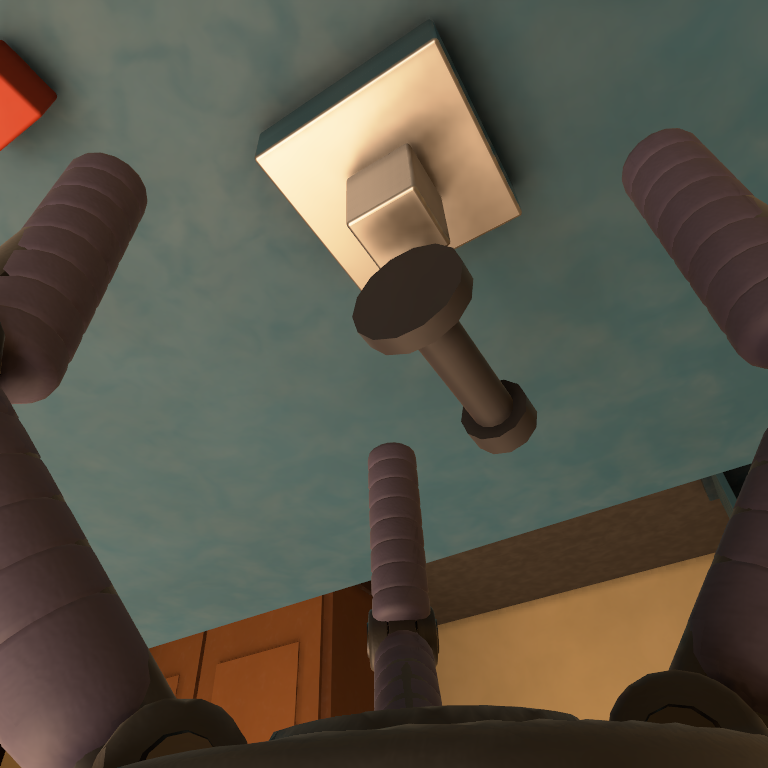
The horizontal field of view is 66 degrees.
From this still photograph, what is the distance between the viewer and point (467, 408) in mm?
285

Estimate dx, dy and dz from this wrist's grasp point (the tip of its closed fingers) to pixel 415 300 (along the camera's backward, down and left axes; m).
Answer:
(-0.103, -0.014, -0.012)

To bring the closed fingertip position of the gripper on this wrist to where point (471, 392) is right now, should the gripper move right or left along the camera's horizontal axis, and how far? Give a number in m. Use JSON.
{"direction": "right", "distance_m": 0.040}

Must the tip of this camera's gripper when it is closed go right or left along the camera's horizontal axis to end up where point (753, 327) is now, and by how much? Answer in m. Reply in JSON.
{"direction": "right", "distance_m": 0.046}

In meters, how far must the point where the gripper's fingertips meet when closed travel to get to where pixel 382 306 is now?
0.114

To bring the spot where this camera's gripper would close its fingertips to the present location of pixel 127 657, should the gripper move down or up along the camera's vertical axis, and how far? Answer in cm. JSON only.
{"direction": "down", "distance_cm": 4.5}

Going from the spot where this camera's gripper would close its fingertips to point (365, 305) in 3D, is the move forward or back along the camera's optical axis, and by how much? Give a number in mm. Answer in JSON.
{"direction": "forward", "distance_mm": 120}

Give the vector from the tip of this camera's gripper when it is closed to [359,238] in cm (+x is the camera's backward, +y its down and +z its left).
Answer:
(-13.9, -4.7, 1.2)

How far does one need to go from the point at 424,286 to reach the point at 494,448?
0.333ft

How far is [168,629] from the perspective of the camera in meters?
0.774

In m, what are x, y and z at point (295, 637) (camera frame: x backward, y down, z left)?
(-2.169, 0.938, 0.328)

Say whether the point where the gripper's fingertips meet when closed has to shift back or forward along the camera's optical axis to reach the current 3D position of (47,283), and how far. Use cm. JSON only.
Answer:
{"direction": "back", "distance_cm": 5.0}

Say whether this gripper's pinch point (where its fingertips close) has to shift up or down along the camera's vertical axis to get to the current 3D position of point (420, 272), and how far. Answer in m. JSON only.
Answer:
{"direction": "up", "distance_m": 0.027}

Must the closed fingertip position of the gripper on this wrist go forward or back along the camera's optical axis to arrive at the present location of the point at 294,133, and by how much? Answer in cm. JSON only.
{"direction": "forward", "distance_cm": 14.5}

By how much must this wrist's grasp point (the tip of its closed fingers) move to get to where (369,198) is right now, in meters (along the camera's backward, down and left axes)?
(-0.135, -0.064, 0.007)

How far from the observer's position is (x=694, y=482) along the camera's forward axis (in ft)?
6.625

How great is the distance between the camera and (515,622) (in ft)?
8.825

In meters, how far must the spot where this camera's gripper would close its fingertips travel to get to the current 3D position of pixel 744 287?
0.070
